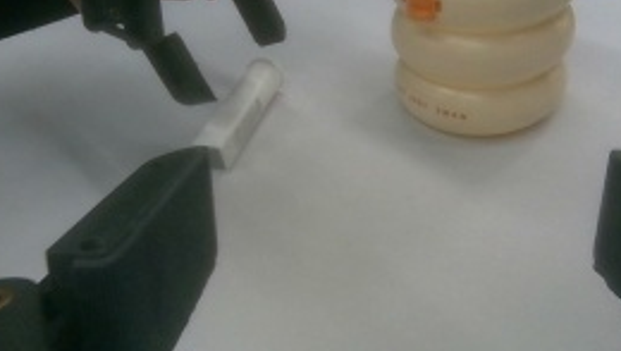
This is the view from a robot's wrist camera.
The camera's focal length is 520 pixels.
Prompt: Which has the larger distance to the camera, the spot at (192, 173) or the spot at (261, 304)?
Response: The spot at (261, 304).

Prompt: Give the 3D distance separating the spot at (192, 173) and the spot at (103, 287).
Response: Straight line: 26 mm.

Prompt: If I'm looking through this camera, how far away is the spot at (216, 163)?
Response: Roughly 305 mm.

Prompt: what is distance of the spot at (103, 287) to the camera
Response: Looks like 66 mm.

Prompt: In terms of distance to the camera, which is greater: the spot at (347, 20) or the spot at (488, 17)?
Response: The spot at (347, 20) lies farther out.

